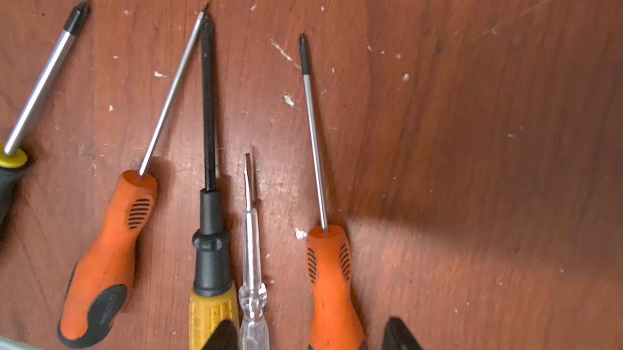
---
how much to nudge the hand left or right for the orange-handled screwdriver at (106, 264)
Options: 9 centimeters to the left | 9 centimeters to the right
9 centimeters to the left
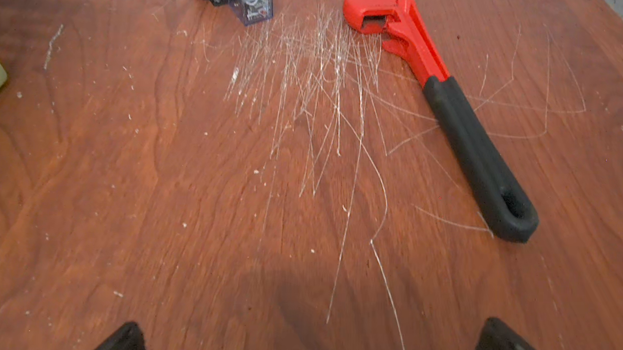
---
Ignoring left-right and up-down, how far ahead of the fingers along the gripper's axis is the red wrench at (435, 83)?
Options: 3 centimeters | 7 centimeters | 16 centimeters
16 centimeters
